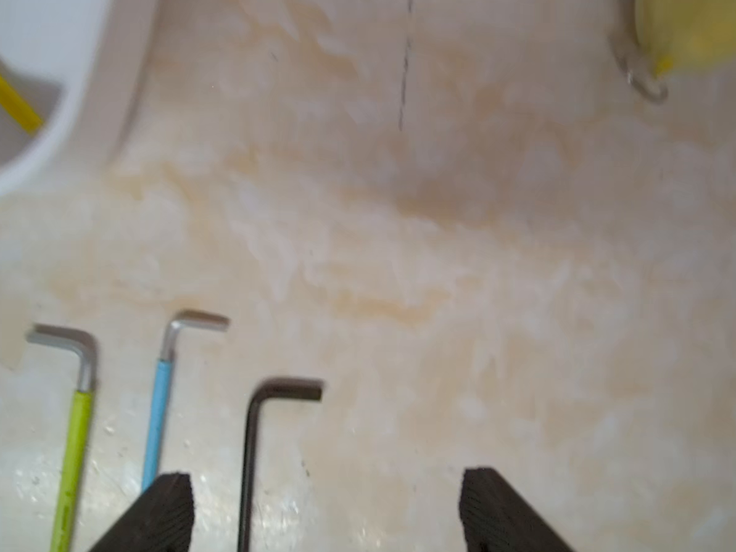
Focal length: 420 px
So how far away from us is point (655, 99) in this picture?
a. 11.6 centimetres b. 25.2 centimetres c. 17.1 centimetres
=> b.
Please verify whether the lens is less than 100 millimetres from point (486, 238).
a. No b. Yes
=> a.
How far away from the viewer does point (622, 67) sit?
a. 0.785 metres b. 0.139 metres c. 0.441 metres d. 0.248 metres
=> d.
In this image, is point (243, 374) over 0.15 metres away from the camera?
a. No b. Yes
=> b.
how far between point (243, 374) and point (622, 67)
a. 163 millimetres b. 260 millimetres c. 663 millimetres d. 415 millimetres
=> b.
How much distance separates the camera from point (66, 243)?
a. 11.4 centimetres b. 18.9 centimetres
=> b.
